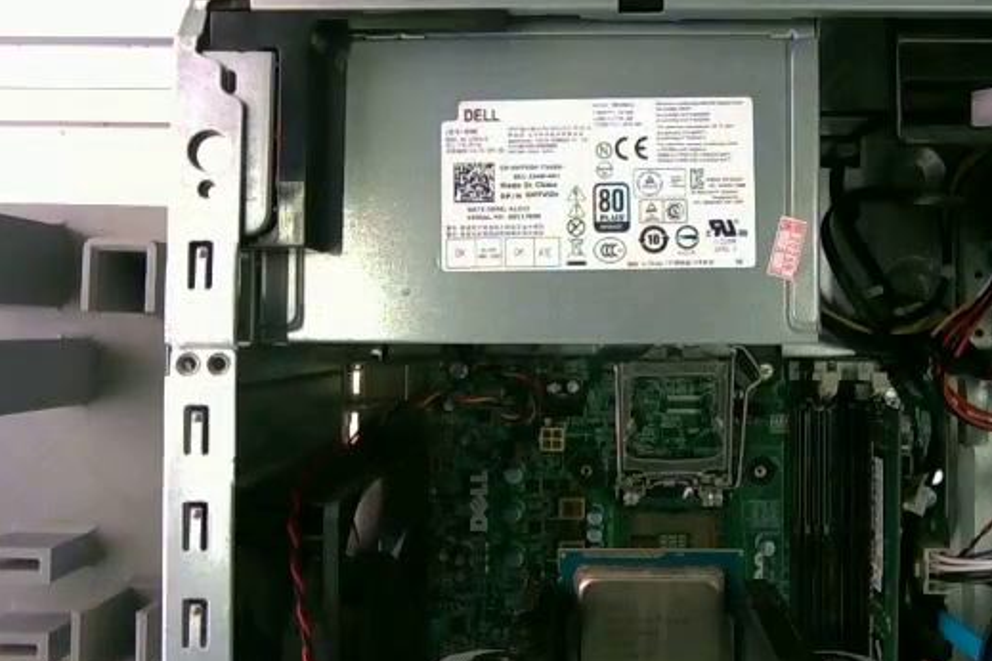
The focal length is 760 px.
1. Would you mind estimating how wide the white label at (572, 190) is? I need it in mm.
Looks like 42 millimeters.
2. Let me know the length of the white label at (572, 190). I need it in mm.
around 78 millimeters
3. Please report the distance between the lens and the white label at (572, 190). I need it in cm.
Depth: 18.7 centimeters.
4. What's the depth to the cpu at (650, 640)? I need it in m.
About 0.150 meters from the camera.
